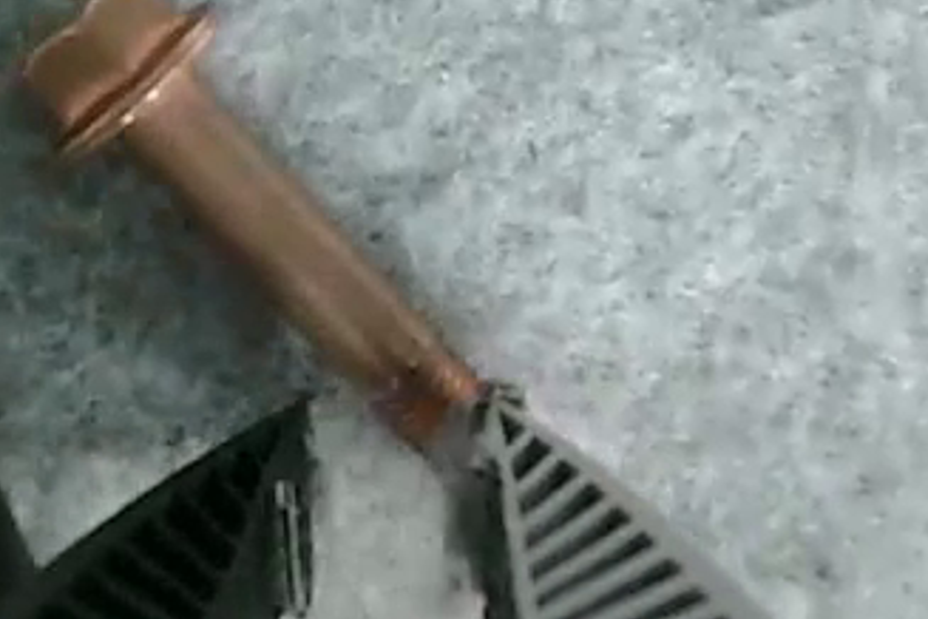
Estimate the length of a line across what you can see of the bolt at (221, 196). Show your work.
Physical size ≈ 5.5 cm
Edges: (82, 9), (397, 432)
Size in pixels = √((397 − 82)² + (432 − 9)²) = 527 px
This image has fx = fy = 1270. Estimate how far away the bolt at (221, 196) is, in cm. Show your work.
Depth = focal length × physical size ÷ size in pixels = 1270 × 5.5 ÷ 527 = 13.3 cm
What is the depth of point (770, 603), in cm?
15.6
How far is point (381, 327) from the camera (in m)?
0.134
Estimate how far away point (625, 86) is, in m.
0.148
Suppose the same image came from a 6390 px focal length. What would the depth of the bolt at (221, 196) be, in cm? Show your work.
Depth = focal length × physical size ÷ size in pixels = 6390 × 5.5 ÷ 527 = 66.7 cm
